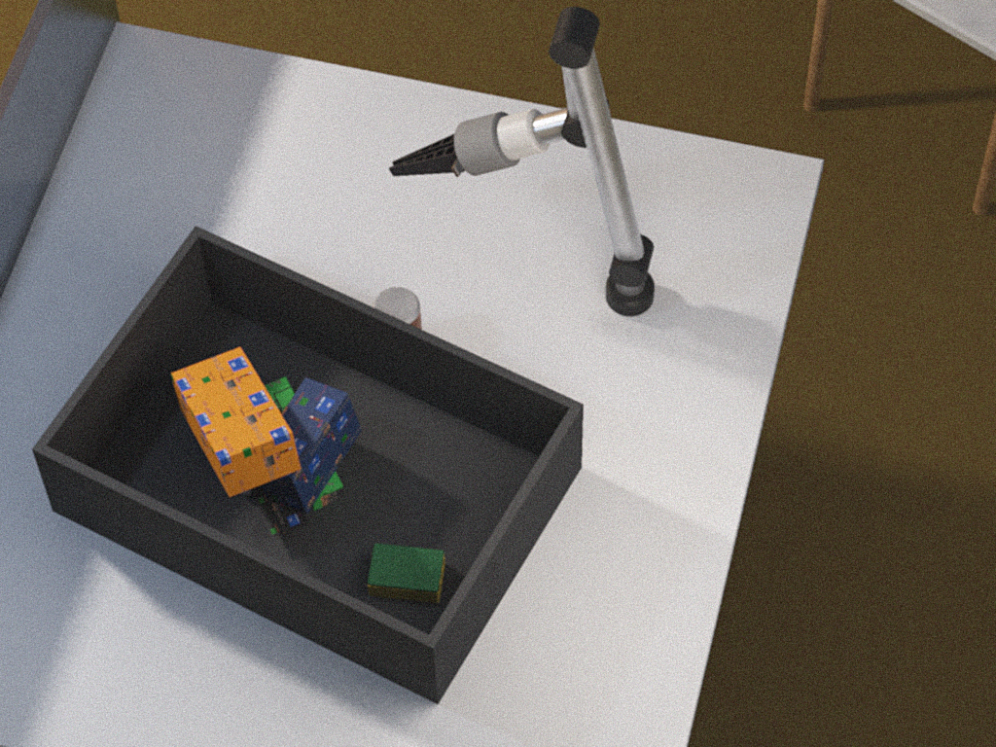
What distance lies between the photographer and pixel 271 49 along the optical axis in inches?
199.15

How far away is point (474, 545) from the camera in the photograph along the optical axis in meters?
3.53

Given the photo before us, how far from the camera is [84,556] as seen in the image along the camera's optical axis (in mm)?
3535

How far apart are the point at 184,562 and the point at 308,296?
15.74 inches

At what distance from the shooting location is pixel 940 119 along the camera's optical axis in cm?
494.9

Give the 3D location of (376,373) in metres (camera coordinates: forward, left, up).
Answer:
(3.654, 0.168, -0.001)

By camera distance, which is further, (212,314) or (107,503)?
(212,314)

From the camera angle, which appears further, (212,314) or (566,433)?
(212,314)

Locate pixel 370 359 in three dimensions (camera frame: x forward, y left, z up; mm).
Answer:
(3629, 176, 19)

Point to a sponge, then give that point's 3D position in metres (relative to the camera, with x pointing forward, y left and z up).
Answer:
[406, 573], at (3.470, 0.121, -0.263)

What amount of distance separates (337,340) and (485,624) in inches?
18.09

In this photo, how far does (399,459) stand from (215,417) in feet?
0.94

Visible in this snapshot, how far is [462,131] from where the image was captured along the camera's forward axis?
351.0 centimetres

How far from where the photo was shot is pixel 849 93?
4.98 m

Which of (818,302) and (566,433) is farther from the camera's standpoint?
(818,302)

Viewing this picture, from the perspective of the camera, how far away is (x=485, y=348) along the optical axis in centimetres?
369.7

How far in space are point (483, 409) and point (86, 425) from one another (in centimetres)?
53.4

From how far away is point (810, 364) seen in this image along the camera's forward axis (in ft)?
15.33
